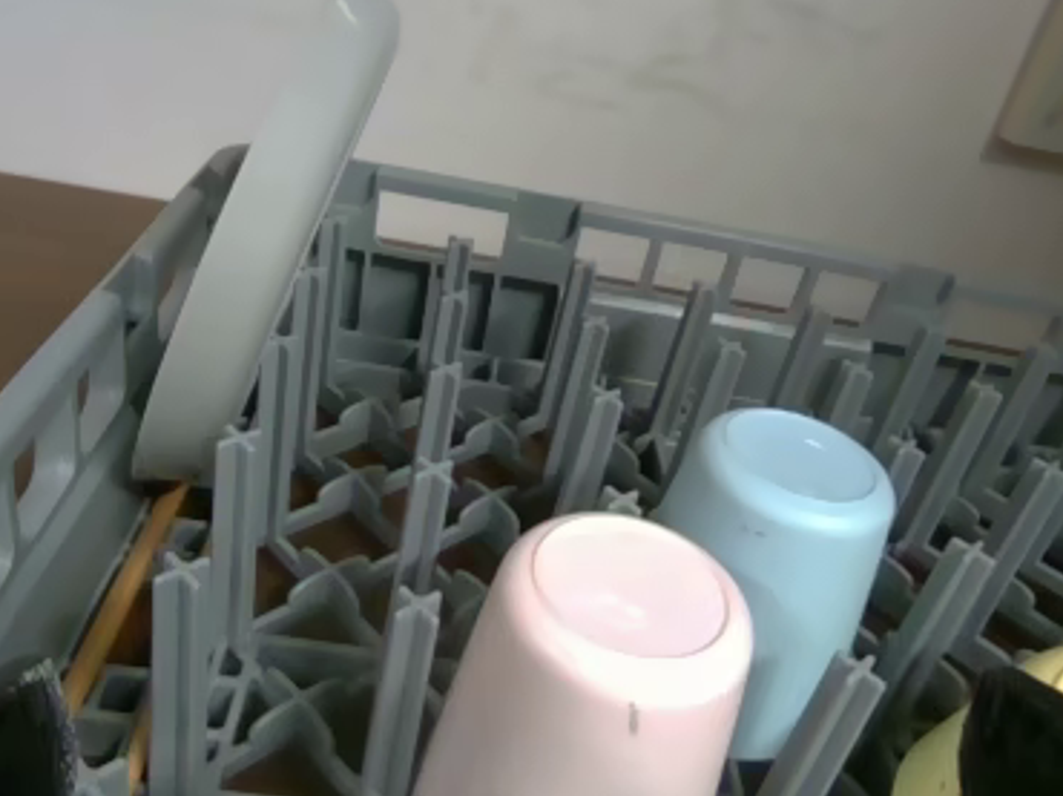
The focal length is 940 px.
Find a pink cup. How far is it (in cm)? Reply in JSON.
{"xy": [581, 739], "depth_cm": 18.6}
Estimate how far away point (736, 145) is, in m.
0.59
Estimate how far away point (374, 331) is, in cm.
45.9
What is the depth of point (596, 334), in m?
0.40
